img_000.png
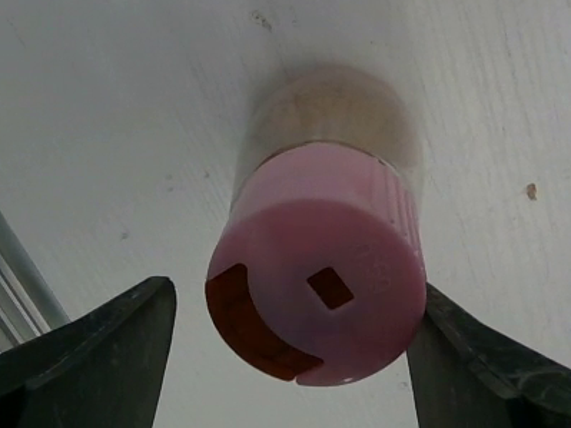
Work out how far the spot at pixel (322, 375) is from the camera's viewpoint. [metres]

0.122 meters.

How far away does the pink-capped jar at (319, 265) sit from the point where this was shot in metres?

0.113 meters.

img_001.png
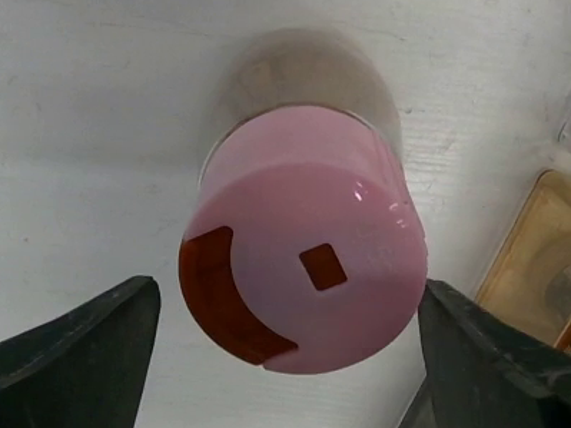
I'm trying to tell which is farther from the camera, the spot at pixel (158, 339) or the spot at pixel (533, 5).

The spot at pixel (158, 339).

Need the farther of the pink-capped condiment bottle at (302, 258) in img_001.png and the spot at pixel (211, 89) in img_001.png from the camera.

The spot at pixel (211, 89) in img_001.png.

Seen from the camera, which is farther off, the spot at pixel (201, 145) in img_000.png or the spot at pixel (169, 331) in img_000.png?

The spot at pixel (201, 145) in img_000.png.

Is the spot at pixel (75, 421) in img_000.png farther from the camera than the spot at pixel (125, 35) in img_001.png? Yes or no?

No.

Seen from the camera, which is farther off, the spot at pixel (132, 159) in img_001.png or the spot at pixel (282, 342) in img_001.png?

The spot at pixel (132, 159) in img_001.png.

